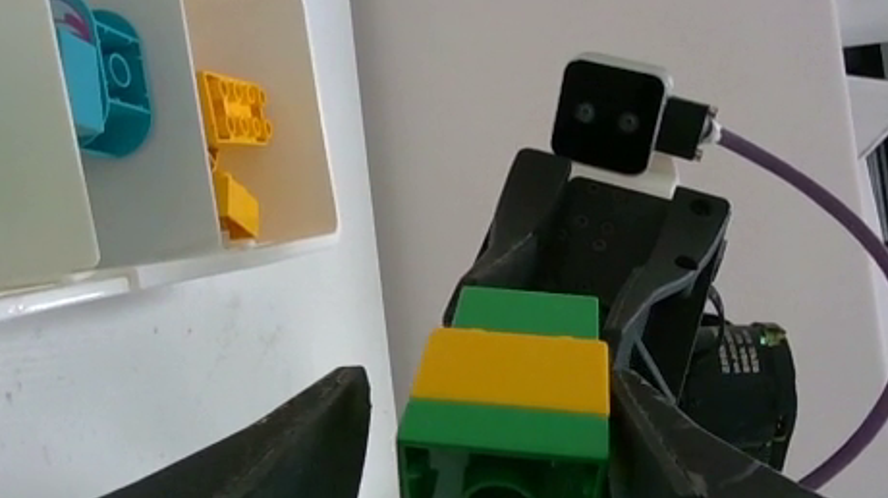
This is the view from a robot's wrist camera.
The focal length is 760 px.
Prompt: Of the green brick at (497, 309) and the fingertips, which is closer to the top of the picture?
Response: The green brick at (497, 309) is nearer the top of the picture than the fingertips.

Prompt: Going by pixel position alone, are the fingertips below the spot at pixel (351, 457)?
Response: No.

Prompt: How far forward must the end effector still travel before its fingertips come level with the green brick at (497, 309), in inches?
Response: 0.8 in from the fingertips.

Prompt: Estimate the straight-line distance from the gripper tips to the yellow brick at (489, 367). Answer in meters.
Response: Looks like 0.017 m.

